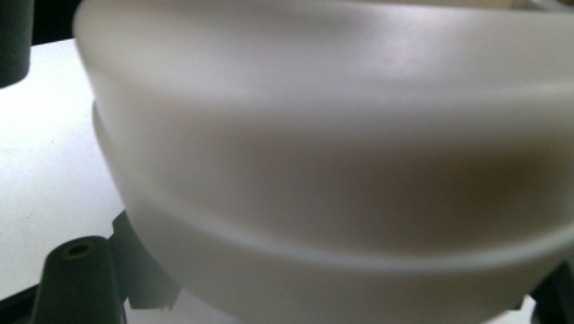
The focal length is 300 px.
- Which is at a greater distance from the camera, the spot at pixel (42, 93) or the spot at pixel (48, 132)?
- The spot at pixel (42, 93).
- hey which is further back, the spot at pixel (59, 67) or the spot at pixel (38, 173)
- The spot at pixel (59, 67).
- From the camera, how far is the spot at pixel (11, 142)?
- 7.8 inches.
